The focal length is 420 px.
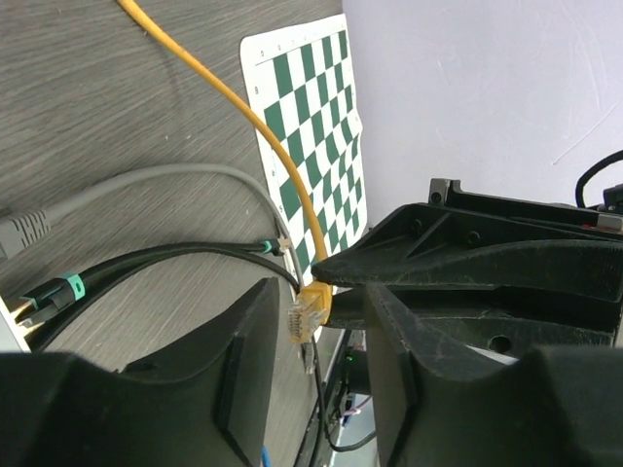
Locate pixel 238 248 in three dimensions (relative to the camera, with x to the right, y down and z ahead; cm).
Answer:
(-5.7, 1.2, 32.9)

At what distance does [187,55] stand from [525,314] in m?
0.24

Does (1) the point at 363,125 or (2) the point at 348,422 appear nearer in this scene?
(2) the point at 348,422

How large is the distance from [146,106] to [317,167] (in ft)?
0.93

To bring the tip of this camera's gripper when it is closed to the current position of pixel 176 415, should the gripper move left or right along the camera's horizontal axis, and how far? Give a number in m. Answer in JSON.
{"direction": "left", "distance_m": 0.019}

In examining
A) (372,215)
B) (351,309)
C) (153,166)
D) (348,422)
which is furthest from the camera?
(372,215)

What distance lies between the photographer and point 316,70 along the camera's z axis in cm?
49.1

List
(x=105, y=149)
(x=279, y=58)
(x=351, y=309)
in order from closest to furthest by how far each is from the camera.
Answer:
(x=351, y=309) → (x=105, y=149) → (x=279, y=58)

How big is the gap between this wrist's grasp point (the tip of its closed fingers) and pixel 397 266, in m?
0.04

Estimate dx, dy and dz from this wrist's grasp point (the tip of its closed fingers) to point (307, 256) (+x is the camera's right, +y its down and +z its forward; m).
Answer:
(-0.007, 0.007, 0.329)

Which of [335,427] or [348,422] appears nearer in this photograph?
[335,427]

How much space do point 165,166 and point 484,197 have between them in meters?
0.18

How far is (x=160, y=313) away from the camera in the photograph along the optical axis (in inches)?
10.06

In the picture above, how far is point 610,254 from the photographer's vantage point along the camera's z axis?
156mm

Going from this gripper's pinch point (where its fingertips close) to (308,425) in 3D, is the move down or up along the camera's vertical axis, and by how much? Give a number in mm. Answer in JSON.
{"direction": "down", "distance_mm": 212}

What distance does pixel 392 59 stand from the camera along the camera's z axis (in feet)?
2.08

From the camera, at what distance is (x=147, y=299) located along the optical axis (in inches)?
9.63

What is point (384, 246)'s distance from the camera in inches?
7.57

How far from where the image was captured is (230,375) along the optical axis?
0.248 feet

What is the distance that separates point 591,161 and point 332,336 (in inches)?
19.16

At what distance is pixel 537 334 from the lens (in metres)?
0.17

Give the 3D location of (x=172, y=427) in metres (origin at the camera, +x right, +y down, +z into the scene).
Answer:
(-0.018, 0.025, 0.053)

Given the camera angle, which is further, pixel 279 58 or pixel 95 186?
pixel 279 58

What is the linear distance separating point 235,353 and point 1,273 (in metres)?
0.14

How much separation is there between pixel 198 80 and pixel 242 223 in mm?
114

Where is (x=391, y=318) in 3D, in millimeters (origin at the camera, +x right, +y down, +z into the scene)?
(20, 21, 101)

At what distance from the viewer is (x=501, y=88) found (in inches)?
24.23
